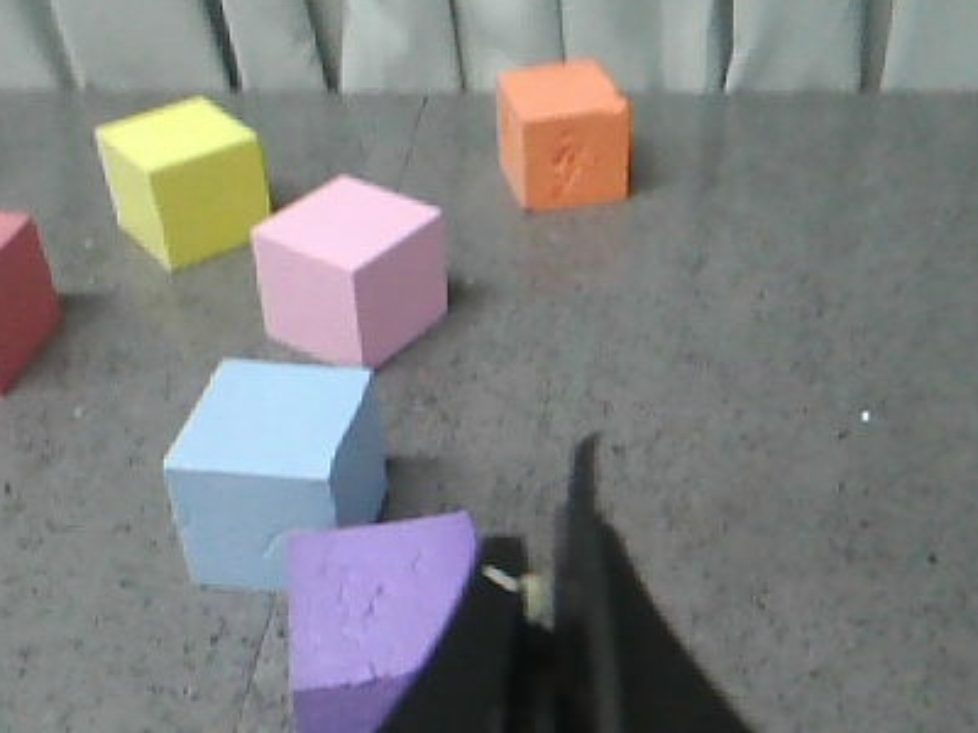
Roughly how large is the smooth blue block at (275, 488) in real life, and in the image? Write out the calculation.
Physical size ~ 8.2 cm
Endpoints: (275, 362), (275, 590)
Size in the image = 590 - 362 = 228 px
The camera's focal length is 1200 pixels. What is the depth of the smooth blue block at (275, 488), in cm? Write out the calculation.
Depth = focal length * physical size / size in the image = 1200 * 8.2 / 228 = 43.2 cm
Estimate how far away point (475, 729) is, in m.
0.080
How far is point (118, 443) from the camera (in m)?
0.507
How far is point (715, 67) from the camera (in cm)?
79.1
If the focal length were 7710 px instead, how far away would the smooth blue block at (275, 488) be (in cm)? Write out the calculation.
Depth = focal length * physical size / size in the image = 7710 * 8.2 / 228 = 277.3 cm
